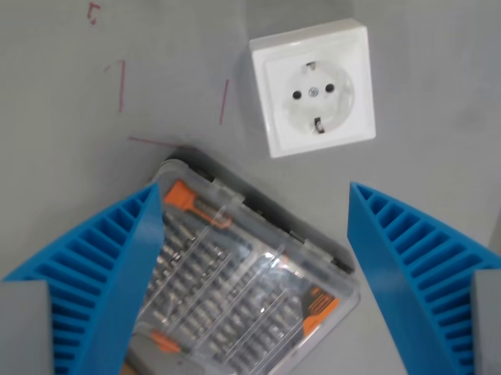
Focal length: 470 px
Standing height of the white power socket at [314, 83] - 2.0 in
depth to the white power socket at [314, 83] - 10.7 in
